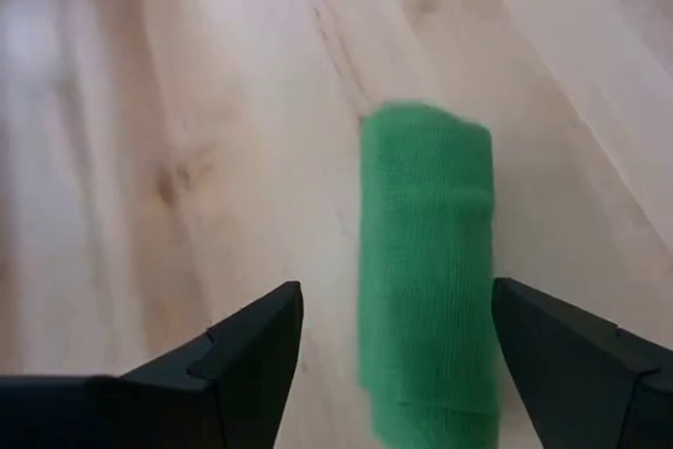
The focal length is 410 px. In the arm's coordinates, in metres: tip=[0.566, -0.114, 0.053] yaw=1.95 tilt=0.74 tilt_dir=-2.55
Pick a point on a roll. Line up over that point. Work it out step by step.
Roll: pixel (426, 250)
Where the gripper would land: (406, 306)
Gap right in the image: about 0.008 m
Gap up in the image: about 0.017 m
Image right, in the arm's axes = (cos(yaw), sin(yaw)) = (cos(1.95), sin(1.95)) = (-0.370, 0.929)
Image up, in the arm's axes = (-sin(yaw), cos(yaw)) = (-0.929, -0.370)
Move = gap right * image right + gap up * image up = 0.008 * (-0.370, 0.929) + 0.017 * (-0.929, -0.370) = (-0.019, 0.001) m
Target = tip + move = (0.566, -0.114) + (-0.019, 0.001) = (0.547, -0.113) m
Distance to move = sqrt((-0.019)^2 + 0.001^2) = 0.019 m
Already lined up (within 0.02 m)? 0.019 < 0.02, so yes
